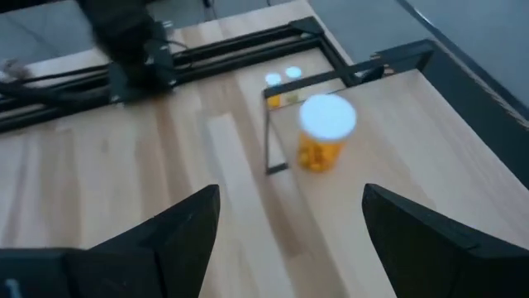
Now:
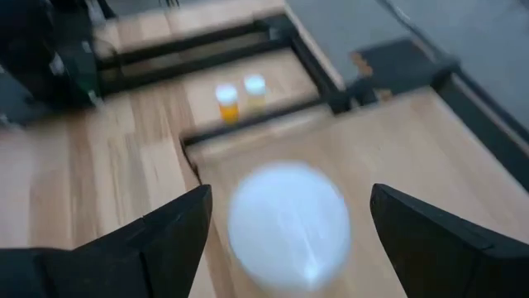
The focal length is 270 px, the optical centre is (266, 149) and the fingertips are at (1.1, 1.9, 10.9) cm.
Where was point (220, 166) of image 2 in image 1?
[273, 117]
